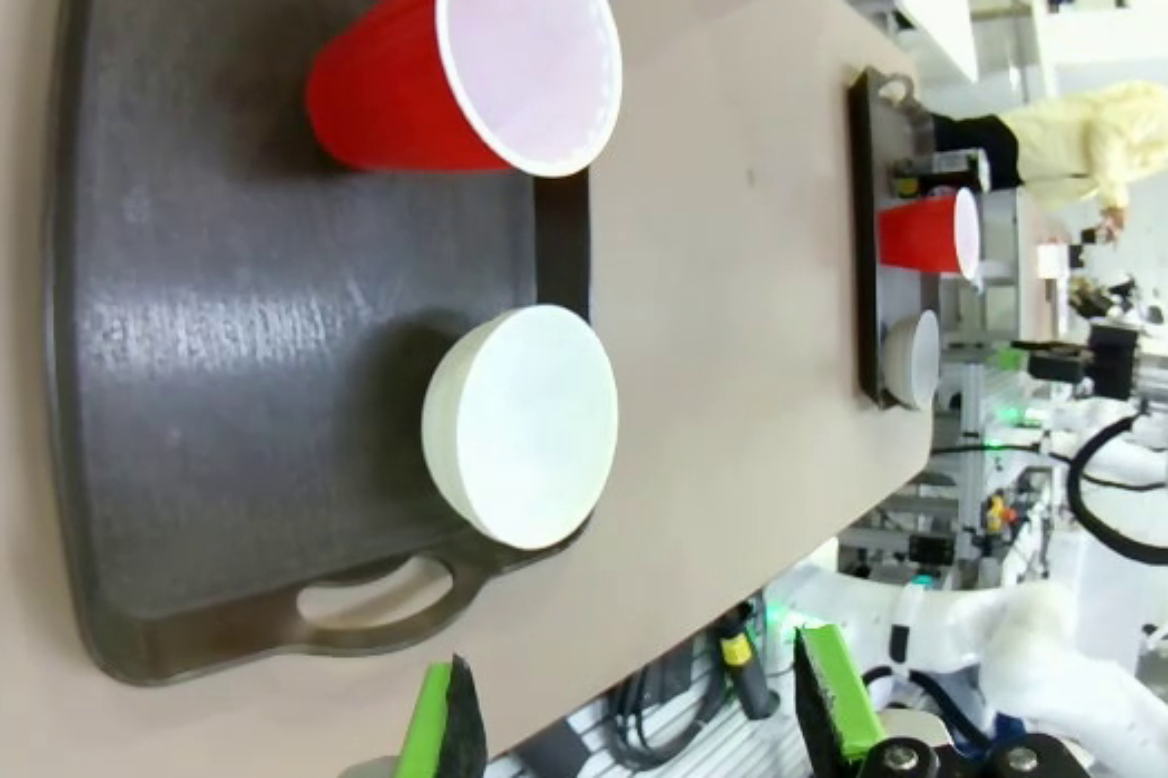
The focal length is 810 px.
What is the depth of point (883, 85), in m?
0.870
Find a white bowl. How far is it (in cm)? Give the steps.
Position in the image: (522, 429)
Edge pixels: (520, 308), (520, 549)
Apparent size = 549 - 308 = 241 px
Actual size ~ 11.2 cm
Distance = focal length * actual size / apparent size = 810 * 11.2 / 241 = 37.6 cm
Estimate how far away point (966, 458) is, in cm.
240.4
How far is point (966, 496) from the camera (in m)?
2.432
